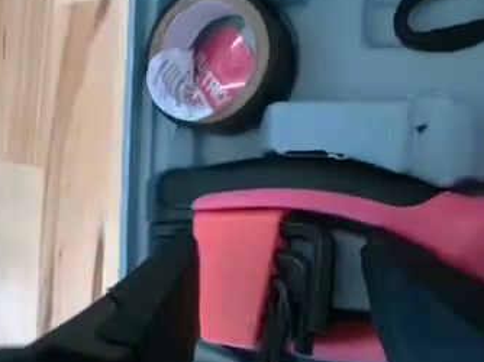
Please estimate the fingertips' distance from the tape roll located at x=218, y=78. No need to be exact. -> about 2 in
